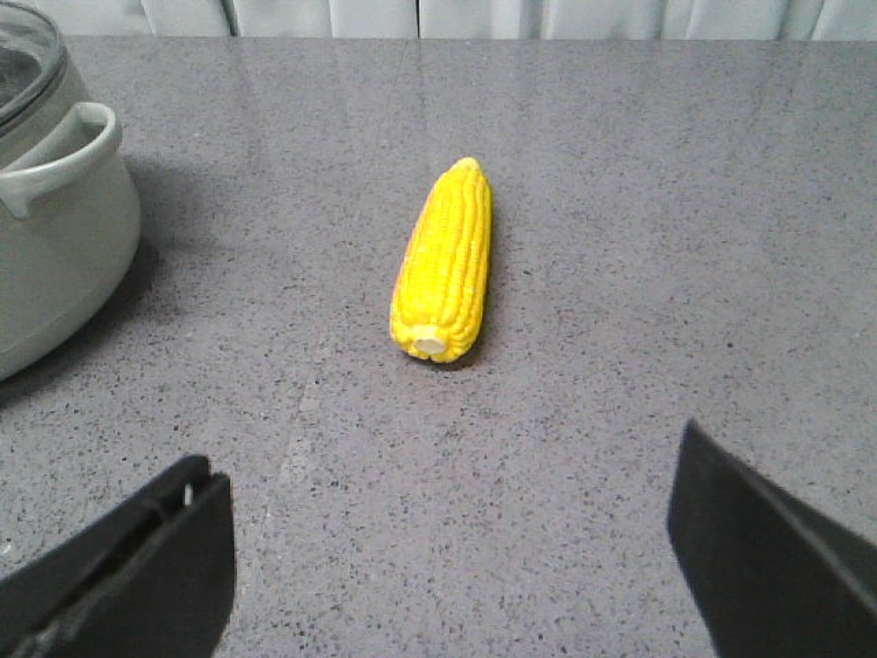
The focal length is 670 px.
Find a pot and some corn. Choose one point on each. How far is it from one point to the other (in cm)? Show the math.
Pot: pixel (69, 195), depth ~ 35.1 cm
Corn: pixel (436, 307), depth ~ 35.6 cm
Offset across the image ~ 19.8 cm
Depth offset = 35.6 - 35.1 = 0.5 cm
Distance = sqrt(offset across the image**2 + depth offset**2) = sqrt(19.8**2 + 0.5**2) = 19.8 cm
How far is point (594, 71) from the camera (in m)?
0.635
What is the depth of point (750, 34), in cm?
66.8
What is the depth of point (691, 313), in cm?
40.5
